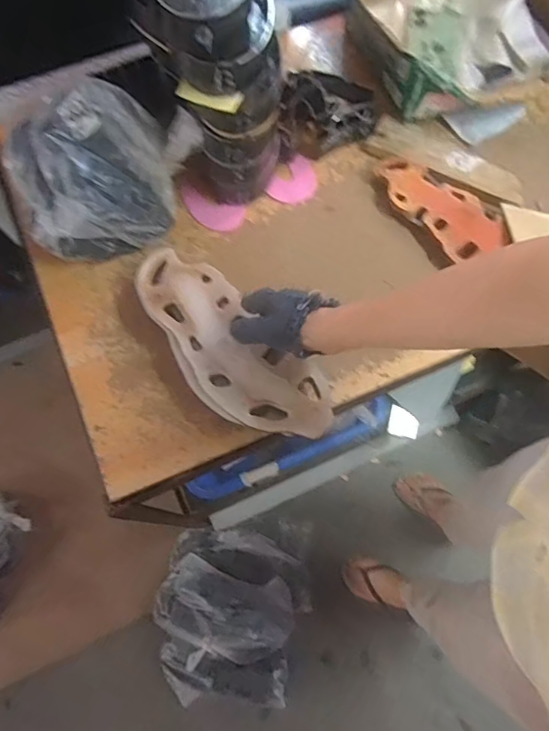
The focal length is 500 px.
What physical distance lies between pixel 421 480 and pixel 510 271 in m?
0.986

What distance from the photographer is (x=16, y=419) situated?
1.396m

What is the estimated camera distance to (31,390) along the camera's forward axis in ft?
4.586

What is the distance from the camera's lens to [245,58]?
22.07 inches

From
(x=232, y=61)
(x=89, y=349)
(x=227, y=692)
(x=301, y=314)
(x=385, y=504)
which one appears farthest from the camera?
(x=385, y=504)

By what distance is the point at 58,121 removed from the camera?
2.167 feet

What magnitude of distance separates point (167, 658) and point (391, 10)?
1.302 meters

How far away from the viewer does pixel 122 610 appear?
4.160 ft

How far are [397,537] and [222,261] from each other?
853 millimetres

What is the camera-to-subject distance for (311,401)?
22.58 inches

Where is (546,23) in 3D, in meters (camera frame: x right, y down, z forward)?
(0.422, -0.529, 0.799)

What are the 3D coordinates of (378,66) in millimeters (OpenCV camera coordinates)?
(154, -440, 763)

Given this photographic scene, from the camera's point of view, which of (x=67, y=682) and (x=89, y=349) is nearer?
(x=89, y=349)

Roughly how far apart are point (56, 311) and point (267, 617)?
0.804 m

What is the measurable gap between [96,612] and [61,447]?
0.436 metres

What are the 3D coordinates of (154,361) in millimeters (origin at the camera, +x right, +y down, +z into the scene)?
(-153, -5, 647)

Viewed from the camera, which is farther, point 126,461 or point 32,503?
point 32,503

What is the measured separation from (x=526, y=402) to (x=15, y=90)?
1202 millimetres

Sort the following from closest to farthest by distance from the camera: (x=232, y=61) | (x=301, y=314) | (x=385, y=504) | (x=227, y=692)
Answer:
1. (x=301, y=314)
2. (x=232, y=61)
3. (x=227, y=692)
4. (x=385, y=504)

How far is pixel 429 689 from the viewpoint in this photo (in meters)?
1.118

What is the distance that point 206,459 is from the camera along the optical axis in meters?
0.596

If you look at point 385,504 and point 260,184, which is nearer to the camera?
point 260,184

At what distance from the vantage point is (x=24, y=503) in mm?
1244
